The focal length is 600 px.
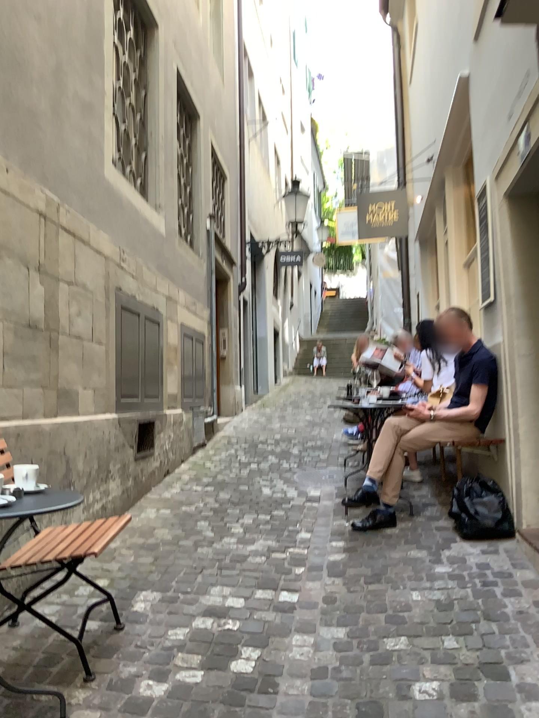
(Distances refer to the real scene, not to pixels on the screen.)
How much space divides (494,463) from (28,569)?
281 centimetres

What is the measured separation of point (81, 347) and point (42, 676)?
1883mm

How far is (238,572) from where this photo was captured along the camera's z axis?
312 cm

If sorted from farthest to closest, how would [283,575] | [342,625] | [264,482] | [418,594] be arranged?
[264,482]
[283,575]
[418,594]
[342,625]

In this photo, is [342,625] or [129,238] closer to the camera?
[342,625]

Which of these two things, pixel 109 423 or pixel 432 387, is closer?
pixel 109 423

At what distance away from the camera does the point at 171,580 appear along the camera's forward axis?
3.00m

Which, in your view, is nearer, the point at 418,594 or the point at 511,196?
the point at 418,594

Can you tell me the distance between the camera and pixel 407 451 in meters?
3.78

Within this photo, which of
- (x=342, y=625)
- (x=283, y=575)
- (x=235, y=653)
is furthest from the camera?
(x=283, y=575)

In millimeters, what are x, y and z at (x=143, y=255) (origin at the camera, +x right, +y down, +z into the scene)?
(-1033, -825, 4855)

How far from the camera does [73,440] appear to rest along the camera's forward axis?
11.2ft

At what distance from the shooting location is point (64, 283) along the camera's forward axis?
3.37m

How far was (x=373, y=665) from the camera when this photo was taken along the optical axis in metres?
2.21

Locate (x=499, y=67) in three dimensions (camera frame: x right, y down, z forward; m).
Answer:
(1.29, -1.63, 3.37)

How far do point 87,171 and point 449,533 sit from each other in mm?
3133

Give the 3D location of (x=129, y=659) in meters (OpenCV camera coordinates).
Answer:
(-0.54, 1.15, 2.28)

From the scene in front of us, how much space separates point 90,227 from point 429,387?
2832 millimetres

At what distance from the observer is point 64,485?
3311mm

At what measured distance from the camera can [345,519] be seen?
3.88 meters

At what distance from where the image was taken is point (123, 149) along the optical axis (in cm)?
457

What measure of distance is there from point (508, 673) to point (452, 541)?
51.9 inches

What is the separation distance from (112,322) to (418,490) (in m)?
2.53
